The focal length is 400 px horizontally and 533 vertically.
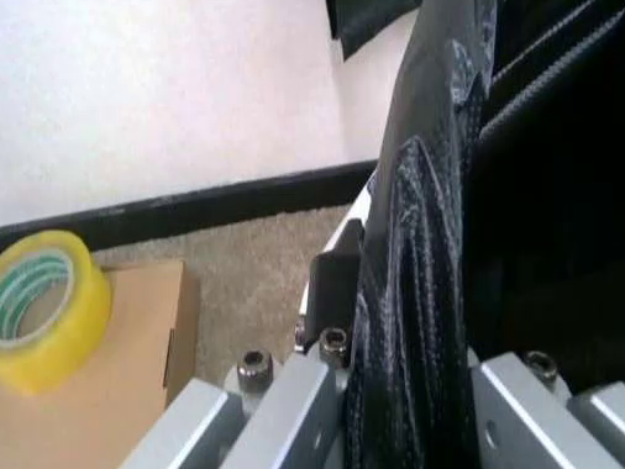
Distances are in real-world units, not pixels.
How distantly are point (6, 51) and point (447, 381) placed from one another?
480 millimetres

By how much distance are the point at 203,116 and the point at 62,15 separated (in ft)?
0.473

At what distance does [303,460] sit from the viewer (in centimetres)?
7.4

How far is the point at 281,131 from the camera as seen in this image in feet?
1.595

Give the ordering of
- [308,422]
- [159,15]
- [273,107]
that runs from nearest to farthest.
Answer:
1. [308,422]
2. [159,15]
3. [273,107]

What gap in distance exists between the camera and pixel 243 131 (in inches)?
18.94

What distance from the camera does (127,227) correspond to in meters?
0.545

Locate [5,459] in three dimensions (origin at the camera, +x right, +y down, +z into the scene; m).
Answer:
(-0.277, 0.153, 0.371)

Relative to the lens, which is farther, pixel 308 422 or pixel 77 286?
pixel 77 286

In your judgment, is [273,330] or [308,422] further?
[273,330]

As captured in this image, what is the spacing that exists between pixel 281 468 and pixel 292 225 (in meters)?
0.487

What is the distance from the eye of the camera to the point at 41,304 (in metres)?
0.451

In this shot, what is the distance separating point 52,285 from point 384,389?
47.6 cm

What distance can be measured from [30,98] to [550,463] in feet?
1.695

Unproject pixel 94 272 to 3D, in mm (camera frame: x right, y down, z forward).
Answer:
(-227, 30, 428)

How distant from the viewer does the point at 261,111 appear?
18.41 inches

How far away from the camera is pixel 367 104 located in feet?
1.560

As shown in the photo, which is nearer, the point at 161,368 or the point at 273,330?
the point at 161,368

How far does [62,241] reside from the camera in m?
0.436

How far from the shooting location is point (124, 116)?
1.492 ft

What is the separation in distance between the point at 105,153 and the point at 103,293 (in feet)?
0.423

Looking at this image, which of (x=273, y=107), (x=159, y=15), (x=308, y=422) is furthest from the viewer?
(x=273, y=107)

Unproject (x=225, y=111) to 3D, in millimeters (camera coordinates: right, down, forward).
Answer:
(-98, -105, 463)
